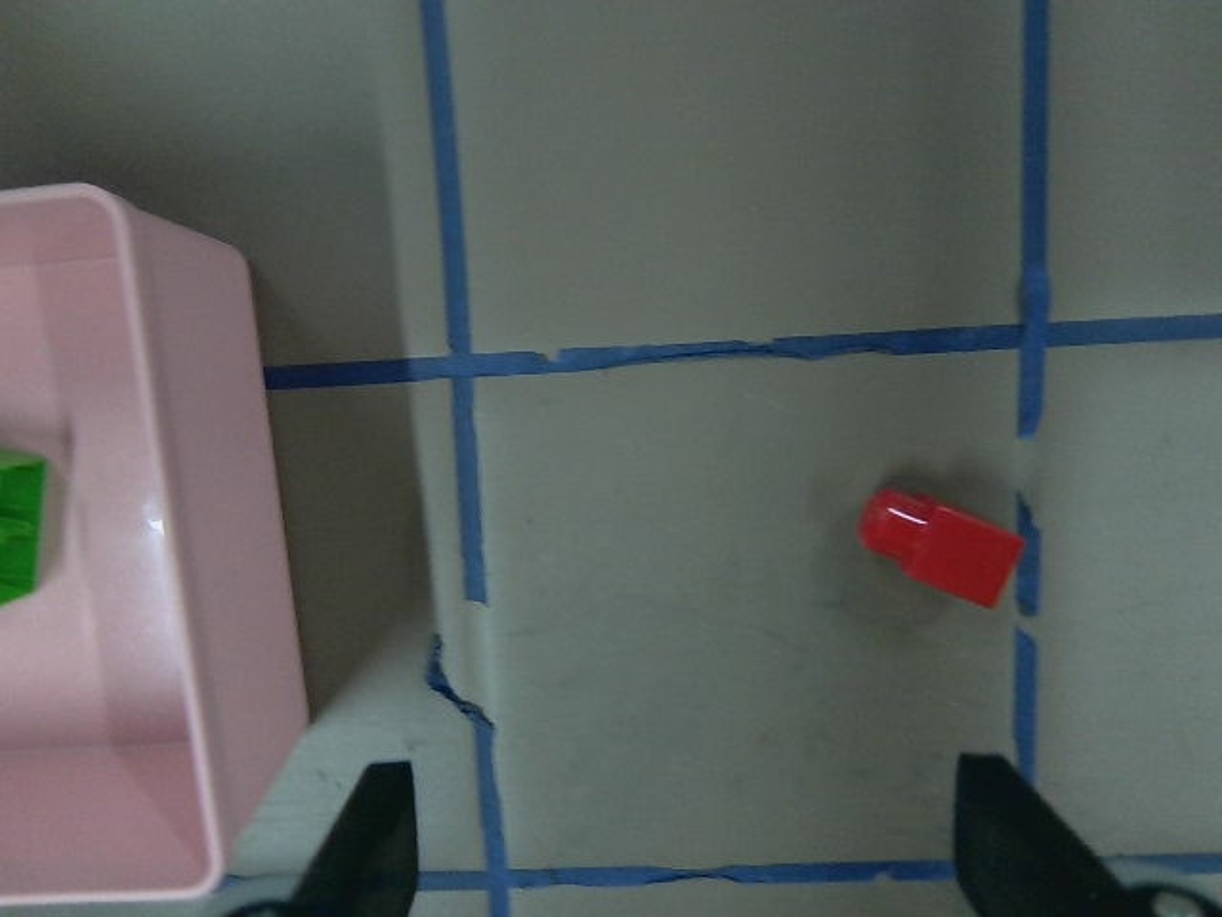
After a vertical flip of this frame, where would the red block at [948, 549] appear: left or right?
Right
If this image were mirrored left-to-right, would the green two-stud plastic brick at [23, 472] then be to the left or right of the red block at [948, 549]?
Right
